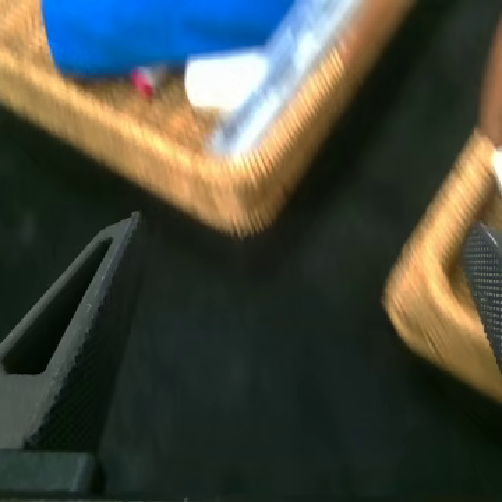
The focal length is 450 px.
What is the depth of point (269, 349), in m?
0.25
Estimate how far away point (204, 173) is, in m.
0.22
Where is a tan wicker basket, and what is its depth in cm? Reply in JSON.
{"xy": [144, 137], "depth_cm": 21.8}
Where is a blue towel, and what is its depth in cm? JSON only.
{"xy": [110, 35], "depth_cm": 26.3}
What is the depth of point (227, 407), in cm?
24.2
